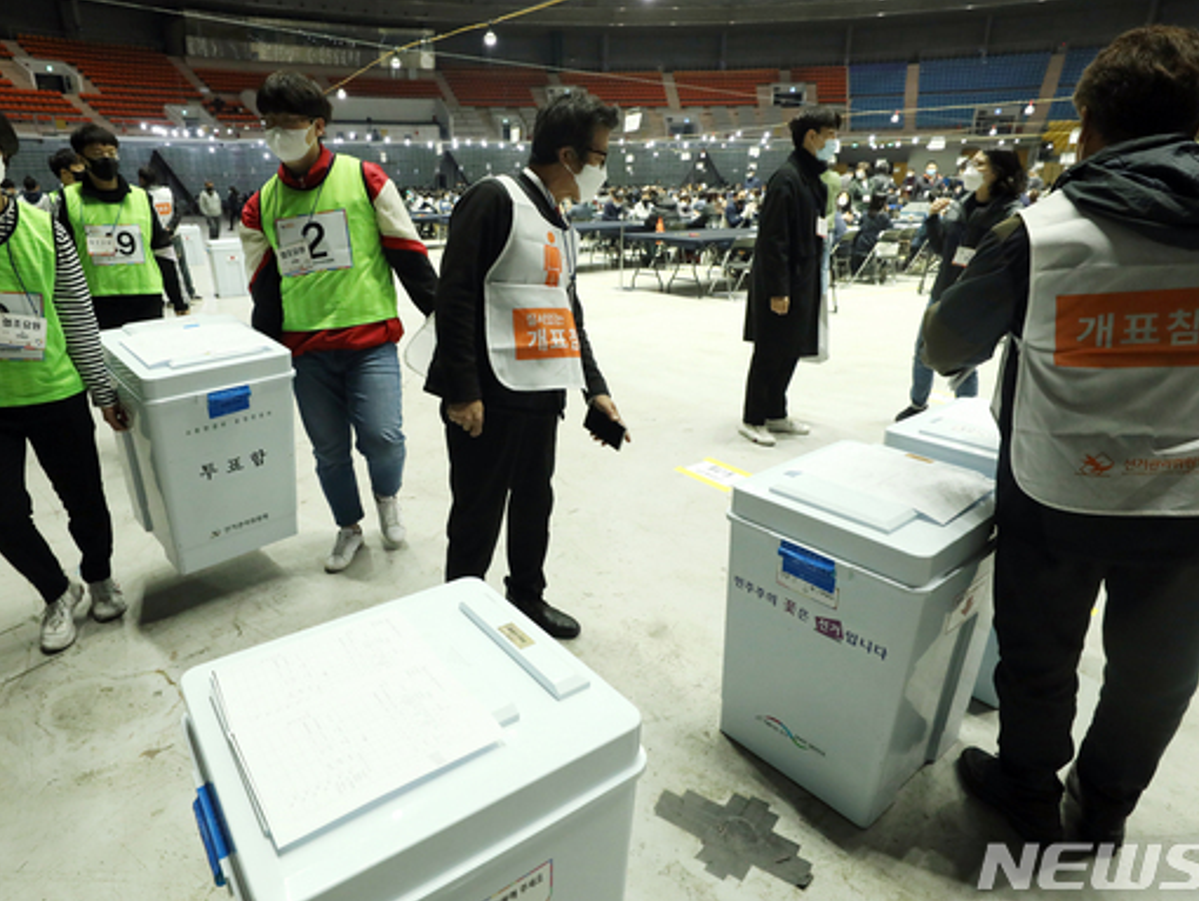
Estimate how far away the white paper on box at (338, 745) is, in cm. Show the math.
Edge pixels: (263, 832), (493, 716)
Physical size ≈ 27.3 cm
Size in pixels = √((493 - 263)² + (832 - 716)²) = 258 px
Focal length ≈ 680 px
Depth = focal length × physical size / size in pixels = 680 × 27.3 / 258 = 72.0 cm
